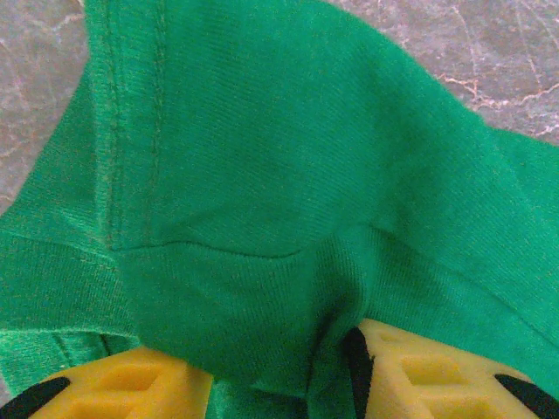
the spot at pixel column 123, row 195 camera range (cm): 7.8
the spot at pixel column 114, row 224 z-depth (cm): 7.9
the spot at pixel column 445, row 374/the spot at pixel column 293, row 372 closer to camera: spot at pixel column 445, row 374
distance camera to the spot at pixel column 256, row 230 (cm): 8.3
